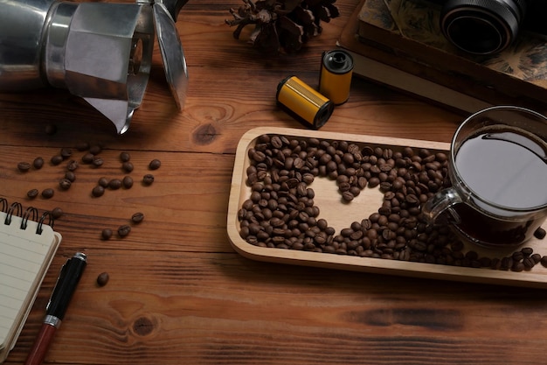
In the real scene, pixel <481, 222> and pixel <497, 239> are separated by two centimetres, point to point.
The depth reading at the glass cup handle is sixty-five centimetres.
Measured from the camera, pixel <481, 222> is sixty-six centimetres away.
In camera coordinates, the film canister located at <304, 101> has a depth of seventy-four centimetres.
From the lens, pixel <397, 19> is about seventy-four centimetres away.
